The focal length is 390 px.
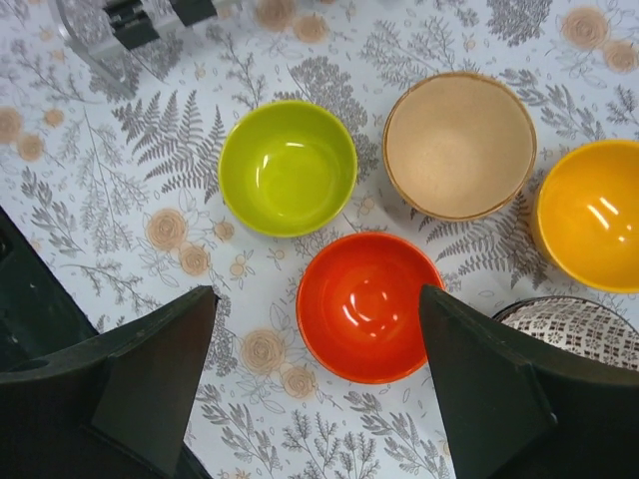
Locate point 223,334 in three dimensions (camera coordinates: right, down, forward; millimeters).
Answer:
(-88, 83, 356)

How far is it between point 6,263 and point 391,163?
0.388 meters

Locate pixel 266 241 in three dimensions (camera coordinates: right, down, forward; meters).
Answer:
(-0.049, -0.002, 0.360)

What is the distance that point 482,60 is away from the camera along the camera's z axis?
14.04 inches

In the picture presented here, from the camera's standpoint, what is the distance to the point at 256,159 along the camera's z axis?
351 mm

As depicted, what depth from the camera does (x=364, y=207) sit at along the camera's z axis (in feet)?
1.162

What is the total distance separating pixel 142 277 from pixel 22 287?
0.418ft

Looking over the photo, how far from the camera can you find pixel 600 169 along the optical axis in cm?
29.7

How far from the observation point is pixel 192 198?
37.3 centimetres

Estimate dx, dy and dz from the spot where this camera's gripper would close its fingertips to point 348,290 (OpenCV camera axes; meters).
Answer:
(0.026, 0.020, 0.179)

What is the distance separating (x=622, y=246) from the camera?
30.1 cm

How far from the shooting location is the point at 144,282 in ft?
1.211

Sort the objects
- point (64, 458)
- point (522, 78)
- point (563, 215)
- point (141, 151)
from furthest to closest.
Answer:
point (141, 151) → point (522, 78) → point (563, 215) → point (64, 458)

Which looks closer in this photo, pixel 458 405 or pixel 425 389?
pixel 458 405

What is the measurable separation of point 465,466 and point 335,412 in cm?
25.3

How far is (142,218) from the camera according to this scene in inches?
14.81

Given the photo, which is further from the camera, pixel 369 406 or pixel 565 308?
pixel 369 406

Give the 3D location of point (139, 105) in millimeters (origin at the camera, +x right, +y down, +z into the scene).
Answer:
(-181, -139, 389)

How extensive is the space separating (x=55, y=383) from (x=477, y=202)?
11.66 inches

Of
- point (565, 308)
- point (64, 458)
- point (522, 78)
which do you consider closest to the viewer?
point (64, 458)

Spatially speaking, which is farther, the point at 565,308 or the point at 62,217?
the point at 62,217

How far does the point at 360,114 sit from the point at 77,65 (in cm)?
29.9

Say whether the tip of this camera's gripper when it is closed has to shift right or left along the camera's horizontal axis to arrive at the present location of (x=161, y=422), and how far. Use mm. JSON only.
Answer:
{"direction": "left", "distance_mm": 39}

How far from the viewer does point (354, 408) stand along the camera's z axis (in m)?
0.337

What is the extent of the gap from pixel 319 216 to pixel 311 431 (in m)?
0.187

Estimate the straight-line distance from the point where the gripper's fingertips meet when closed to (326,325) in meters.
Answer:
0.175

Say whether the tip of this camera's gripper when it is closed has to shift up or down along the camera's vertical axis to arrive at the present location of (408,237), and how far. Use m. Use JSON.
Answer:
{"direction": "up", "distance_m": 0.025}
